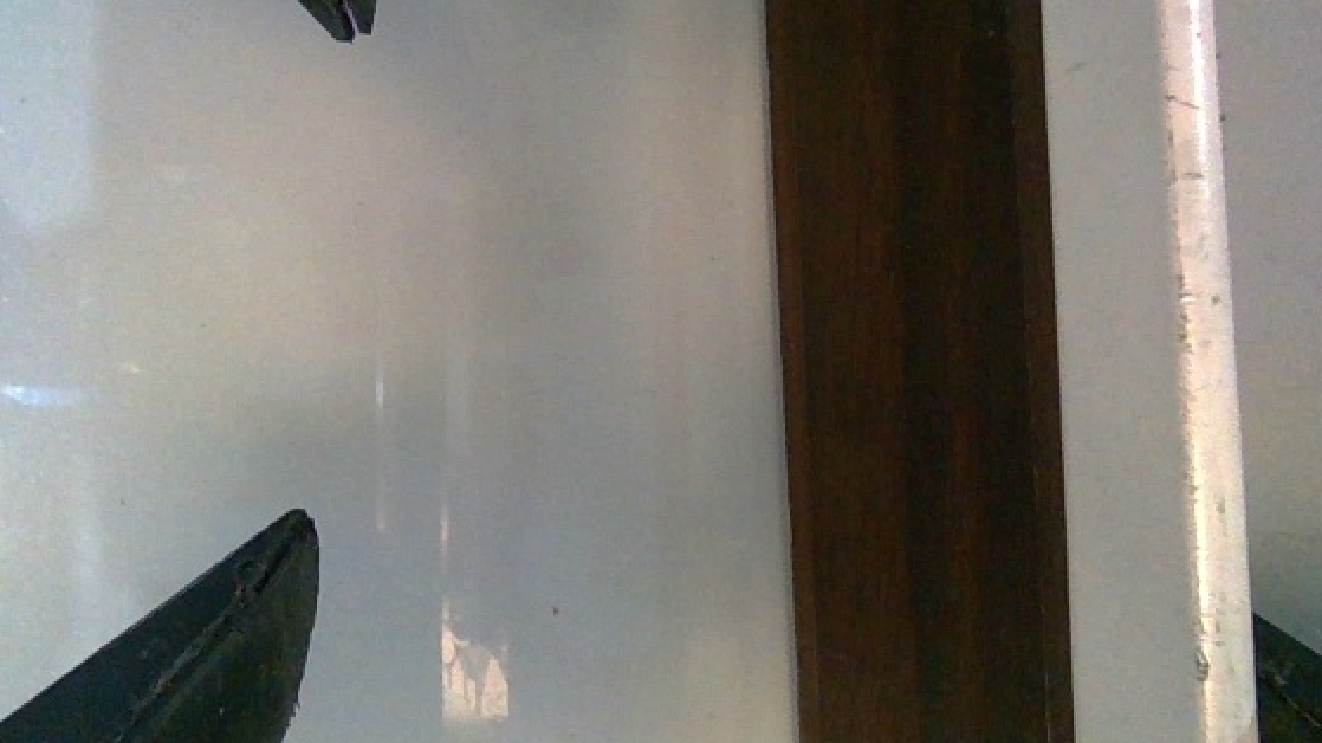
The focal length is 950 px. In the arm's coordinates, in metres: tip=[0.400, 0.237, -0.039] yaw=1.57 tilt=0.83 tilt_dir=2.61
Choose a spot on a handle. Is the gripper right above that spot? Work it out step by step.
Handle: at (1197, 349)
Where the gripper would land: (378, 514)
Gap right in the picture ~ 0.013 m
Gap up in the picture ~ 0.016 m
Picture right, in the arm's axes = (cos(yaw), sin(yaw)) = (cos(1.57), sin(1.57)) = (0.001, 1.000)
Picture up, in the arm's axes = (-sin(yaw), cos(yaw)) = (-1.000, 0.001)
Move = gap right * picture right + gap up * picture up = 0.013 * (0.001, 1.000) + 0.016 * (-1.000, 0.001) = (-0.016, 0.013) m
New position = tip + move = (0.400, 0.237) + (-0.016, 0.013) = (0.384, 0.250) m
Length of the move = sqrt((-0.016)**2 + 0.013**2) = 0.021 m
Lined up (within 0.02 m)? 0.021 >= 0.02, so no
